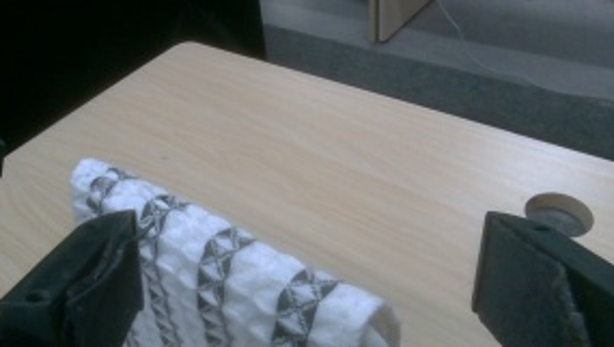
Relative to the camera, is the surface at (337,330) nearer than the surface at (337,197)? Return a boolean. True
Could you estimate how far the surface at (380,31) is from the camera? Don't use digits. One hundred eighty centimetres.
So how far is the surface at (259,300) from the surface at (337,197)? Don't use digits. Thirty centimetres.
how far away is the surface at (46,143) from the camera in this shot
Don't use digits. Fifty-five centimetres.
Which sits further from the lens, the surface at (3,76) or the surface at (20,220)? The surface at (3,76).
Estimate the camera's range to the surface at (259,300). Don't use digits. Fourteen centimetres.
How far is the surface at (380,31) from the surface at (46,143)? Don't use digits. One hundred forty-six centimetres.
